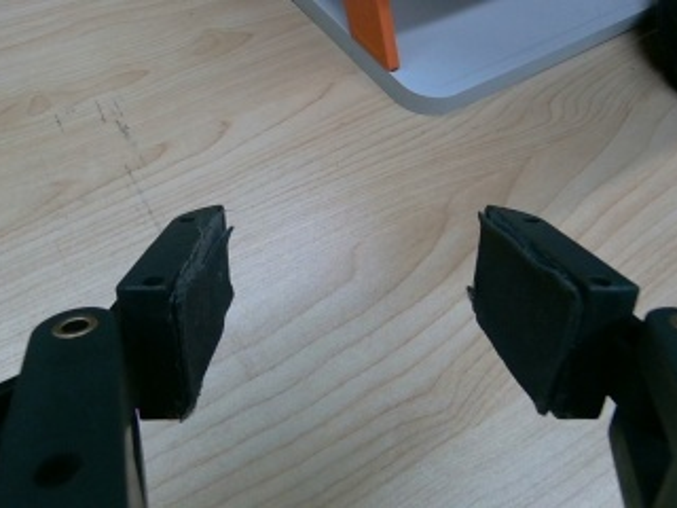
> Is the gap between the camera and the point at 455,119 smaller than 0.6 metres? (yes/no)
Yes
> How far off is the point at 161,261 from whoever took this picture in meters? Tell me briefly.
The point at 161,261 appears at a camera distance of 0.083 metres.
> I'm wondering how far the point at 161,261 is from the point at 163,375. Answer in meters. Tell me briefly.
Measured in 3D, the distance from the point at 163,375 to the point at 161,261 is 0.020 metres.
> how far away is the point at 487,318 from the camera in this shot
Answer in meters. Tell me briefly.
The z-distance from the camera to the point at 487,318 is 0.107 metres.
